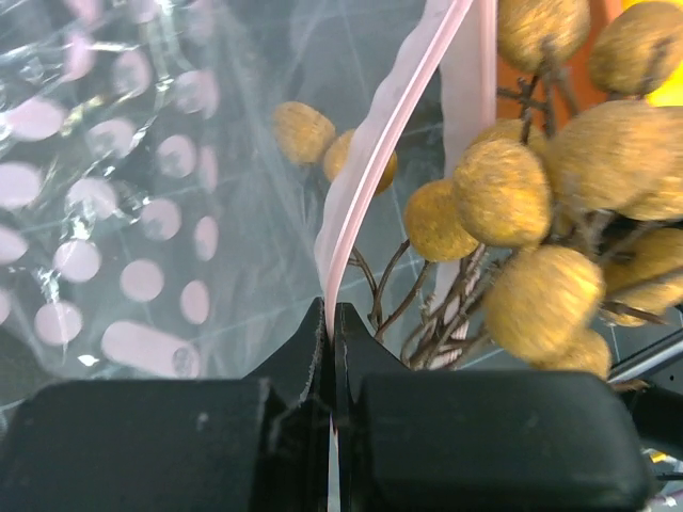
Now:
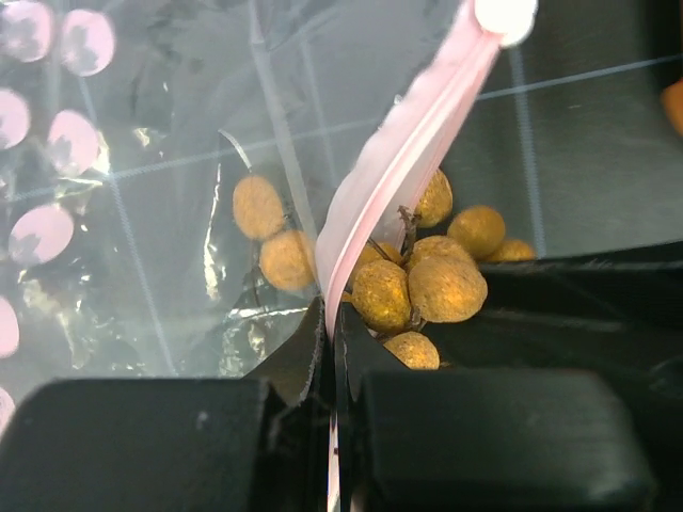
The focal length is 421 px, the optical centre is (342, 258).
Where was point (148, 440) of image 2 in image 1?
on the gripper
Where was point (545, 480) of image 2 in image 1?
on the gripper
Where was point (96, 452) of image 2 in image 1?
on the gripper
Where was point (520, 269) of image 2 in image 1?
moved
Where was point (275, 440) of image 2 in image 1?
on the gripper
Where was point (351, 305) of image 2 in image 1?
moved
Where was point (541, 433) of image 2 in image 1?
on the gripper
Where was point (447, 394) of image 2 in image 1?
on the gripper
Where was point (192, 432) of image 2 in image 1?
on the gripper
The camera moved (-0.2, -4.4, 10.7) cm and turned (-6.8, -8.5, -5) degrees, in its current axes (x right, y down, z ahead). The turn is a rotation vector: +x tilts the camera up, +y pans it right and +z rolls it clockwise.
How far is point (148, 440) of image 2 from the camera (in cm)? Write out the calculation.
Same point in image 1: it moves with the camera, so can't triangulate
Estimated depth ≈ 3.1 cm
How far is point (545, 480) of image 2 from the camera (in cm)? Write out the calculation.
Same point in image 1: it moves with the camera, so can't triangulate
Estimated depth ≈ 2.9 cm
